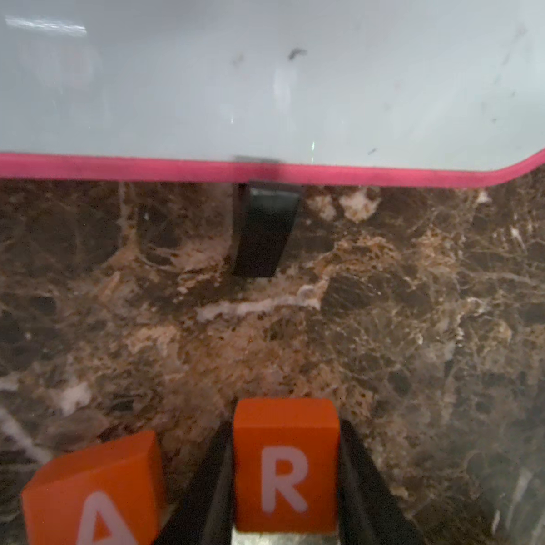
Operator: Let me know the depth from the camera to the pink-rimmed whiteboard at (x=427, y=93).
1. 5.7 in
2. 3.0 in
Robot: 2. 3.0 in
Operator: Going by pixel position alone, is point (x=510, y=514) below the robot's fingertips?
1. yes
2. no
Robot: 1. yes
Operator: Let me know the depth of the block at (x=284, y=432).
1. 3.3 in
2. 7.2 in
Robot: 1. 3.3 in
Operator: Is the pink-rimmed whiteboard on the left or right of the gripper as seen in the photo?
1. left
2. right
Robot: 2. right
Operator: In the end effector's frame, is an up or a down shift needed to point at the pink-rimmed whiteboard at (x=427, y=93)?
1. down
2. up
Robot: 2. up
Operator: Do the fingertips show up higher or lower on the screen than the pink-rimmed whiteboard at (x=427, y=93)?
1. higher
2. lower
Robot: 2. lower
